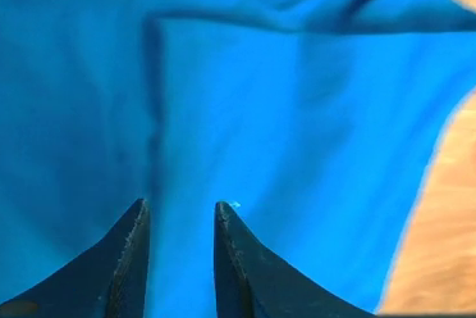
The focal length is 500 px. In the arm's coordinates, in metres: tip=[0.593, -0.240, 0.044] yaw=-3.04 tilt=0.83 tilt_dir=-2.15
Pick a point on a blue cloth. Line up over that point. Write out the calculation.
Blue cloth: at (37, 58)
Going straight down, the gripper lands at: (139, 194)
Gap right in the picture ≈ -0.032 m
Gap up in the picture ≈ 0.047 m
Picture right, in the arm's axes = (cos(yaw), sin(yaw)) = (cos(-3.04), sin(-3.04)) = (-0.995, -0.101)
Picture up, in the arm's axes = (-sin(yaw), cos(yaw)) = (0.101, -0.995)
Move = gap right * picture right + gap up * picture up = -0.032 * (-0.995, -0.101) + 0.047 * (0.101, -0.995) = (0.037, -0.044) m
Target = tip + move = (0.593, -0.240) + (0.037, -0.044) = (0.630, -0.284) m
Distance to move = sqrt(0.037^2 + (-0.044)^2) = 0.057 m
Lined up before the move (within 0.02 m)? 0.057 >= 0.02, so no
